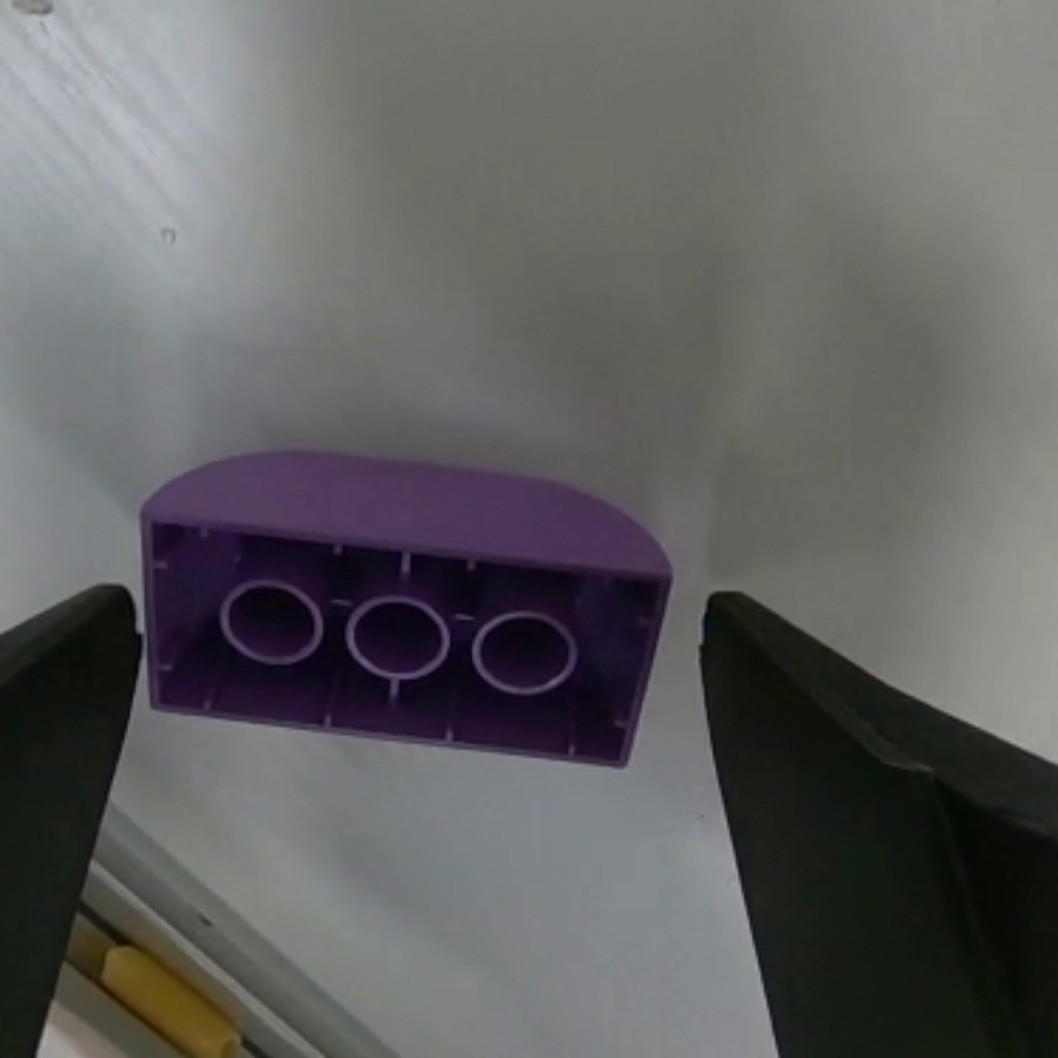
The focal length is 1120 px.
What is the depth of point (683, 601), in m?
0.16
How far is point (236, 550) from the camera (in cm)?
13.9
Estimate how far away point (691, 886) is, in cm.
18.7
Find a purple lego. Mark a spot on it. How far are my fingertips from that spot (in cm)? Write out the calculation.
Where the fingertips would meet: at (414, 612), depth: about 14.9 cm
Purple lego: at (417, 603), depth: about 13.5 cm
Forward = object depth - fingertip depth = 13.5 - 14.9 = -1.4 cm
Right of the fingertips: about 0.1 cm
Down from the fingertips: about -0.3 cm
Straight-line distance = sqrt(forward^2 + right^2 + down^2) = sqrt((-1.4)^2 + 0.1^2 + (-0.3)^2) = 1.4 cm
